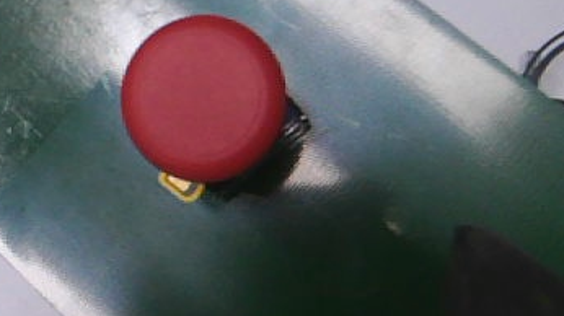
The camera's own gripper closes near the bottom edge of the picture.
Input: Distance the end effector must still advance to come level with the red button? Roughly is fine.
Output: About 2 inches, forward only.
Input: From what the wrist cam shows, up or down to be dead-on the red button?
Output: Up, in the image.
